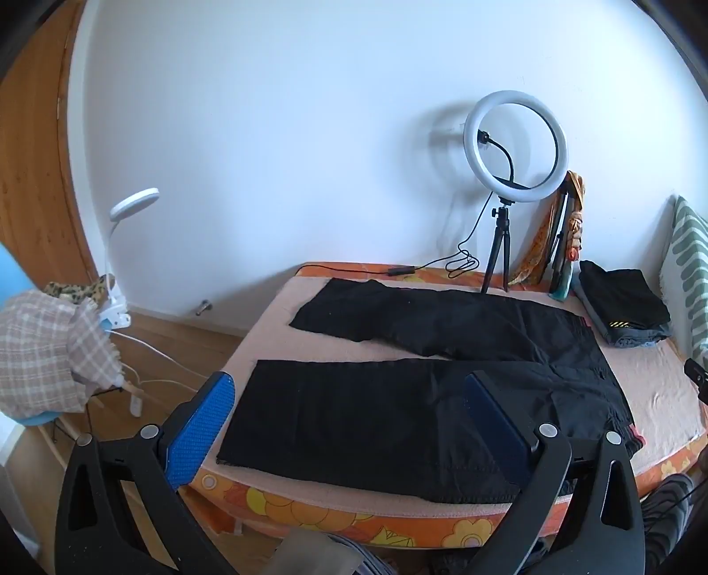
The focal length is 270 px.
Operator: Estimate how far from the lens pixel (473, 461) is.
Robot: About 10.3 in.
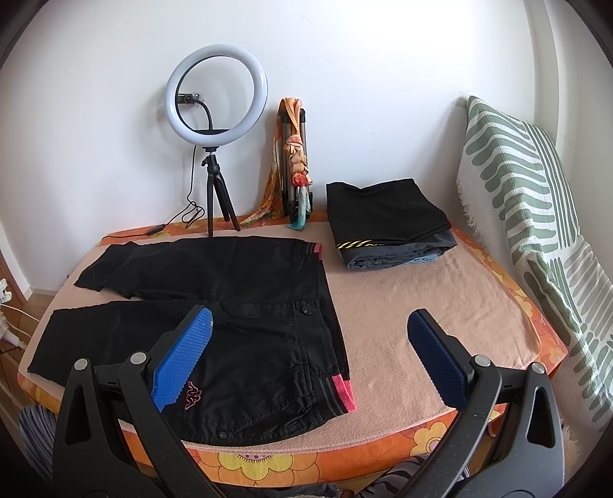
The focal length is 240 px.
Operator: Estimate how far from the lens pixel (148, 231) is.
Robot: About 23.6 in.
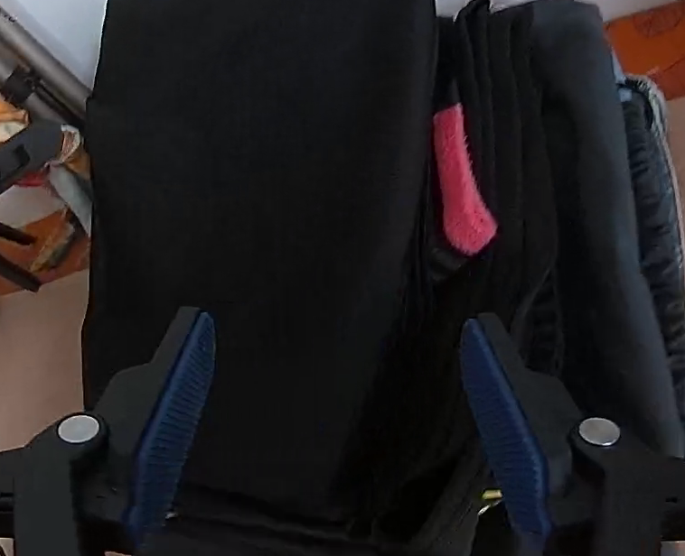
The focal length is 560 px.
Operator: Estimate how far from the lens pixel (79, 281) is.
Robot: About 17.0 in.
